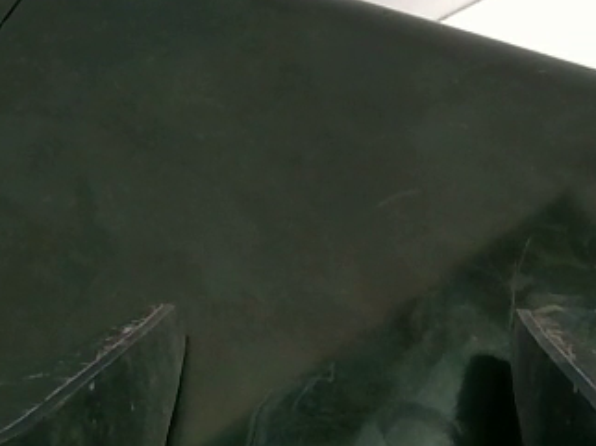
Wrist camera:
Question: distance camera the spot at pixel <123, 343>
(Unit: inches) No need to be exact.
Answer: About 5 inches

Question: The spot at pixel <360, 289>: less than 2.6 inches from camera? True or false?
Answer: False

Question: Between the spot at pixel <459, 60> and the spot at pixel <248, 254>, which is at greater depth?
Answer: The spot at pixel <459, 60>

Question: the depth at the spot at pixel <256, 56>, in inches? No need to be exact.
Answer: About 7 inches

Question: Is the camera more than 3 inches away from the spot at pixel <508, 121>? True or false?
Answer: True

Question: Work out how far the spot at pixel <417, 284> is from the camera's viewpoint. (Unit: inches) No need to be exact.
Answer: About 6 inches

